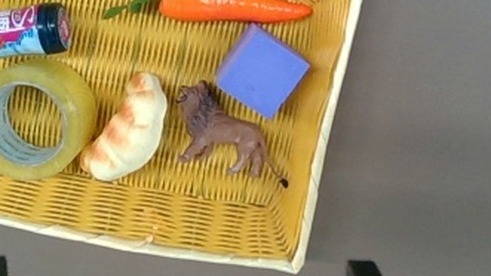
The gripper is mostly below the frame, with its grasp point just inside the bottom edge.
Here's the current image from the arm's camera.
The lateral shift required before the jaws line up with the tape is 19.4 cm to the left.
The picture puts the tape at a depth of 55.2 cm.
